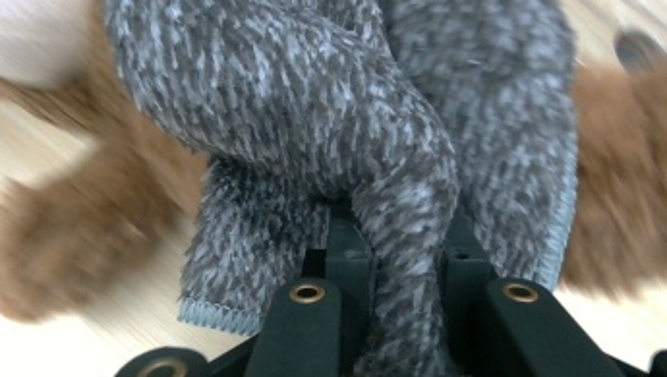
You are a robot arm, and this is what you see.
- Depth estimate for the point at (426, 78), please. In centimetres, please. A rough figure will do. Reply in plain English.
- The point at (426, 78) lies at roughly 10 centimetres from the camera.
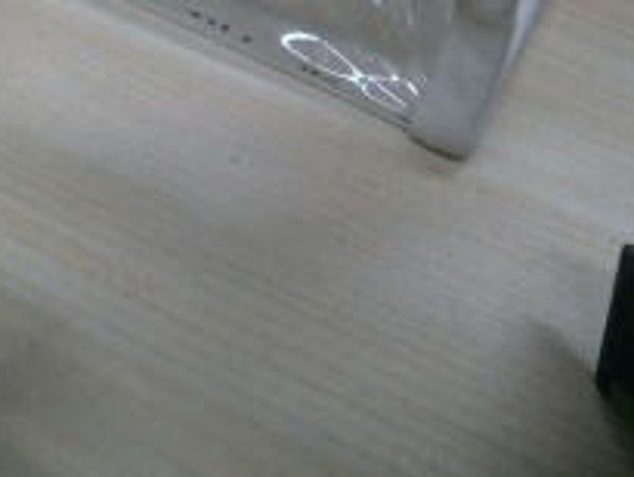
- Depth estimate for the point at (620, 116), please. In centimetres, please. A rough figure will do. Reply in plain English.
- The point at (620, 116) lies at roughly 13 centimetres from the camera.
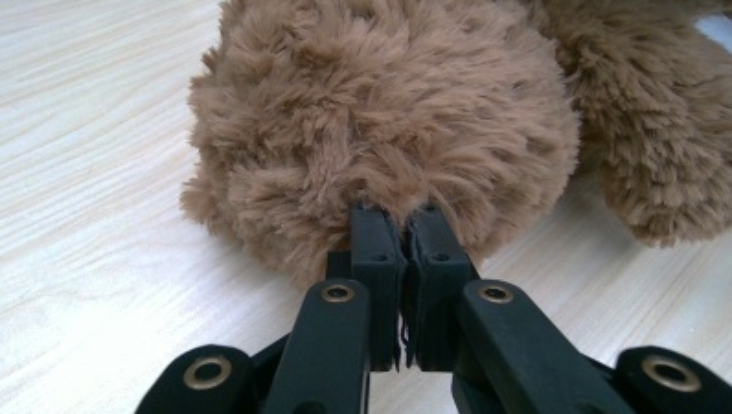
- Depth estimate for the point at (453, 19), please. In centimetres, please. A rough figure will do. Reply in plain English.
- The point at (453, 19) lies at roughly 12 centimetres from the camera.
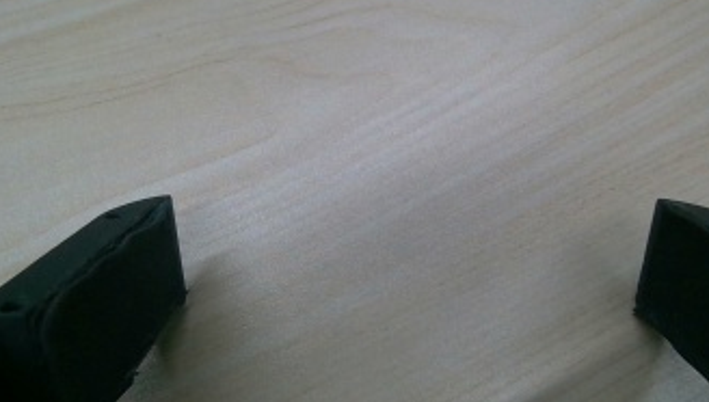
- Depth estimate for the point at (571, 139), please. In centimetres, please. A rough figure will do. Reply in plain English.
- The point at (571, 139) lies at roughly 11 centimetres from the camera.
